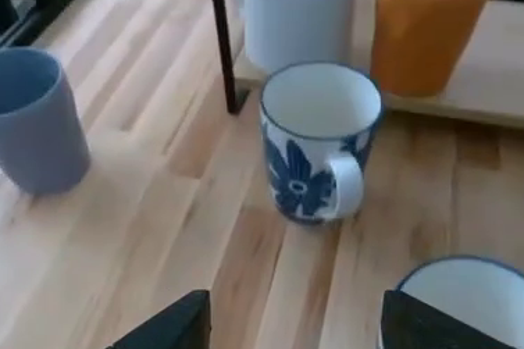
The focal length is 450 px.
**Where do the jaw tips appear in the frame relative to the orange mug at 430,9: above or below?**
Below.

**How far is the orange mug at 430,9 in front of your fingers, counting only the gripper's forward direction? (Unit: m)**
Approximately 0.272 metres.

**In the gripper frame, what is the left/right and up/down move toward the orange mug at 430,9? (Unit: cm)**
11.4 centimetres right and 9.9 centimetres up.

